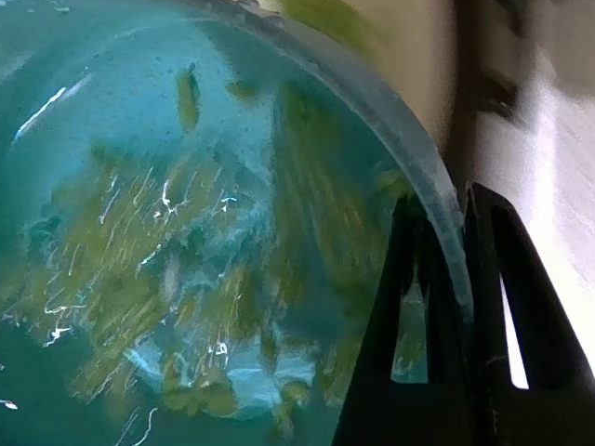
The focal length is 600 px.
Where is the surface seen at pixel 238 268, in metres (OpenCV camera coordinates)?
(-0.014, 0.011, 0.152)

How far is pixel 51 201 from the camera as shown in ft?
0.500

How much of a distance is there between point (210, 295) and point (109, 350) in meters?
0.030

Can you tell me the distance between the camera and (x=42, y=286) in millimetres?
158

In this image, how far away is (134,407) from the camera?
0.525 ft

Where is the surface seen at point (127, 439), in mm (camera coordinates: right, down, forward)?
(-42, 54, 158)

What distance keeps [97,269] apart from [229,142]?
0.153ft

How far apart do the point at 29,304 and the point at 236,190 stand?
0.058 m

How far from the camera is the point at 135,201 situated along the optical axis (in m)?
0.151

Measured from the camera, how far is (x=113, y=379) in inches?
6.29

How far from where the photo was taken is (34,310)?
158mm

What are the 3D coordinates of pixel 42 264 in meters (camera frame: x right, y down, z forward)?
(-0.061, 0.010, 0.157)

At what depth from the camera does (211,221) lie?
150mm

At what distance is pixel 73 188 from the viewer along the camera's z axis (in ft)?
0.497

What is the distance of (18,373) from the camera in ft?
0.512
